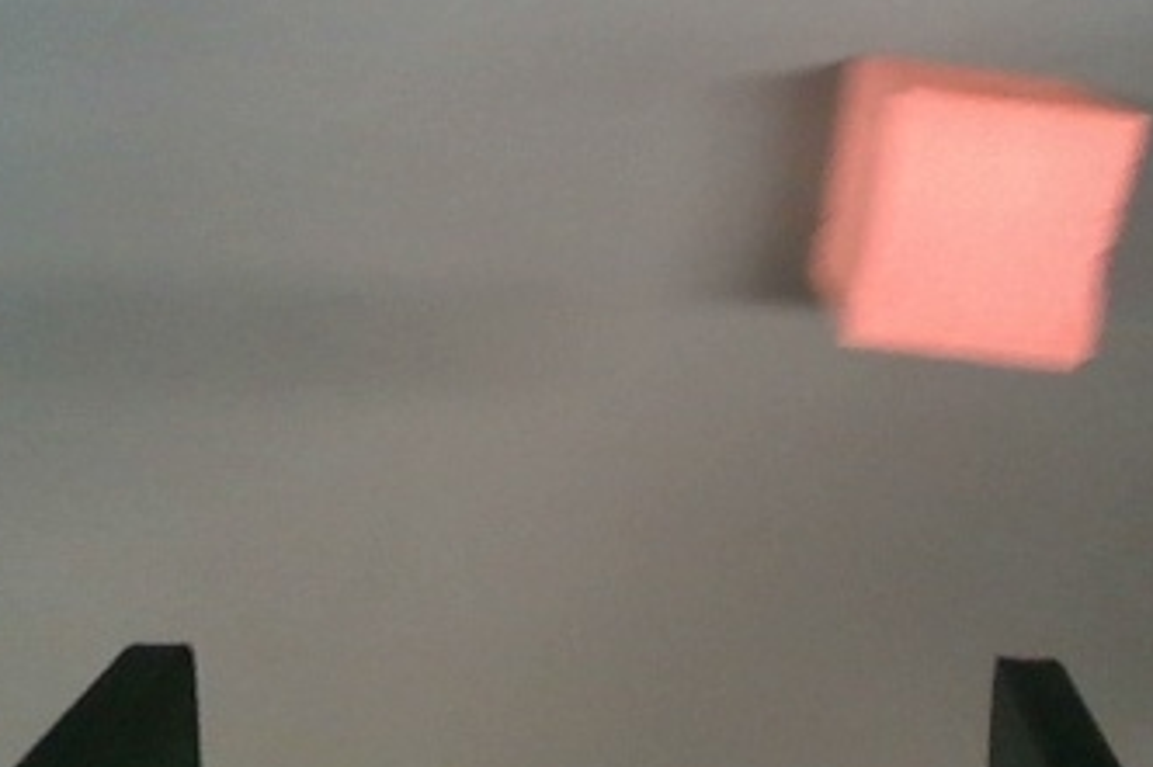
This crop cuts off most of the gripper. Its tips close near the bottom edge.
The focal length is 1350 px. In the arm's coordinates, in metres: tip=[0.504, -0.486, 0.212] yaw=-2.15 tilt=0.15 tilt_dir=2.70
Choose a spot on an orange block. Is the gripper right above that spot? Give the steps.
Orange block: at (984, 189)
Spot straight below the gripper: (626, 265)
Offset right in the image ≈ 0.083 m
Offset up in the image ≈ 0.033 m
Image right, in the arm's axes = (cos(yaw), sin(yaw)) = (cos(-2.15), sin(-2.15)) = (-0.547, -0.837)
Image up, in the arm's axes = (-sin(yaw), cos(yaw)) = (0.837, -0.547)
Move = offset right × image right + offset up × image up = 0.083 × (-0.547, -0.837) + 0.033 × (0.837, -0.547) = (-0.018, -0.088) m
Target = tip + move = (0.504, -0.486) + (-0.018, -0.088) = (0.486, -0.574) m
Length of the move = √((-0.018)² + (-0.088)²) = 0.090 m
Lined up (within 0.02 m)? 0.090 ≥ 0.02, so no
